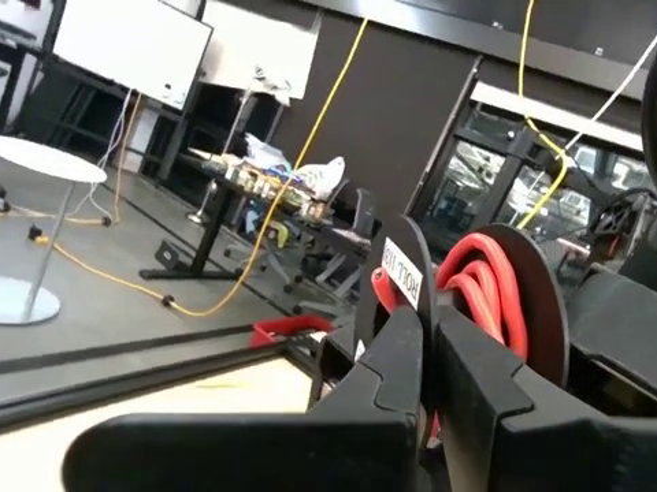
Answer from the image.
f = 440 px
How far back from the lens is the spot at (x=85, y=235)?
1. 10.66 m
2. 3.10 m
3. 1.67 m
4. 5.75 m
2. 3.10 m
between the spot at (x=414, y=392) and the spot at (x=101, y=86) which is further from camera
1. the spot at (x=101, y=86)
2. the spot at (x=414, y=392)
1. the spot at (x=101, y=86)
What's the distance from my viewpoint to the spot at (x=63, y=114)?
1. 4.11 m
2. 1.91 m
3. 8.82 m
1. 4.11 m
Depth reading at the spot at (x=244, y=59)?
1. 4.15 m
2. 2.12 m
1. 4.15 m
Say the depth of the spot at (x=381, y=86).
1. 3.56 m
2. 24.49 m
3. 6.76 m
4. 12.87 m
1. 3.56 m
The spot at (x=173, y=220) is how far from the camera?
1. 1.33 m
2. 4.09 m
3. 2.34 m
2. 4.09 m
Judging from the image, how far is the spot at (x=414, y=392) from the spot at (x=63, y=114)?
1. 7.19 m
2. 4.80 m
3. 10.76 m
2. 4.80 m
